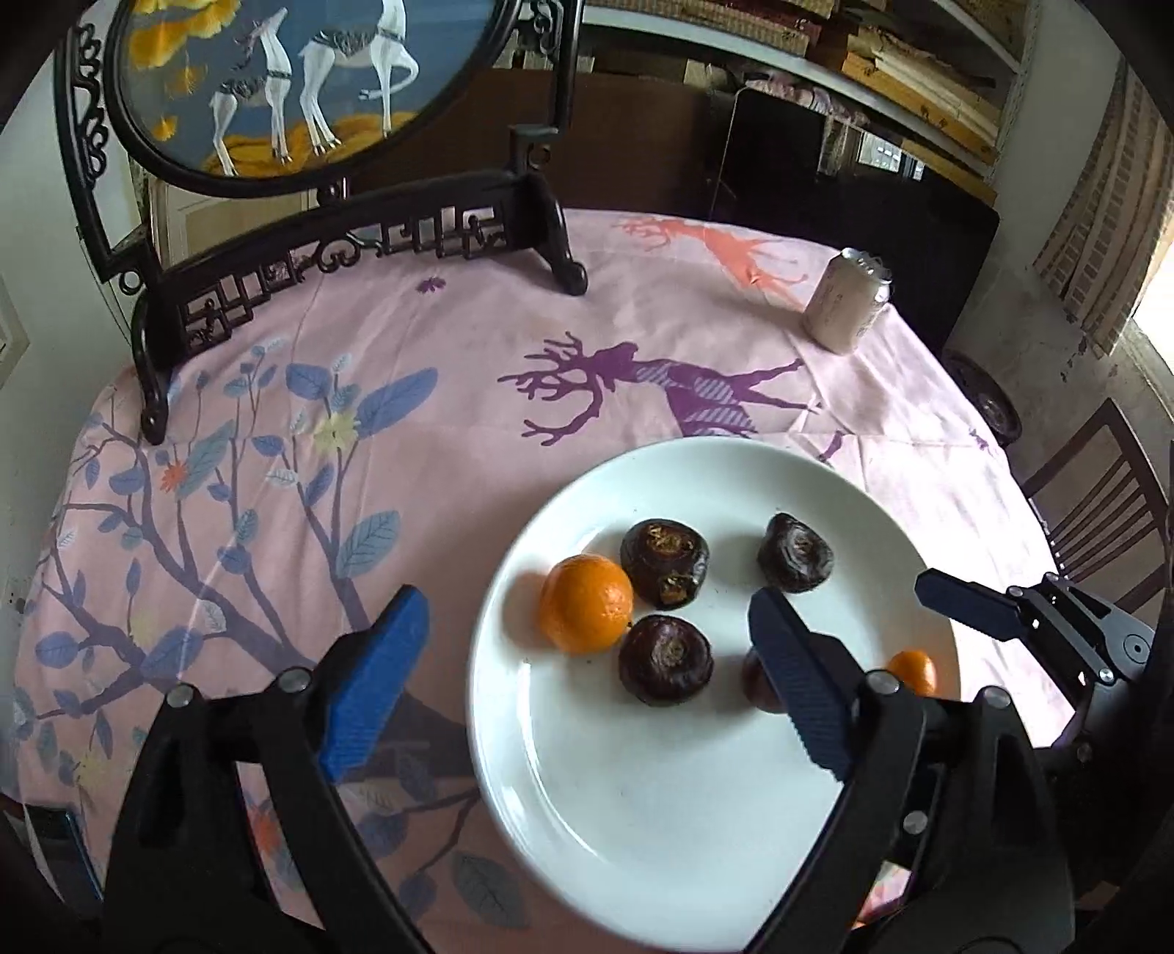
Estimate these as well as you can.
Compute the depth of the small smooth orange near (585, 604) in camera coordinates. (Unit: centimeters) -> Around 16.4 cm
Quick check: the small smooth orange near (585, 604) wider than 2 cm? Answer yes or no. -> Yes
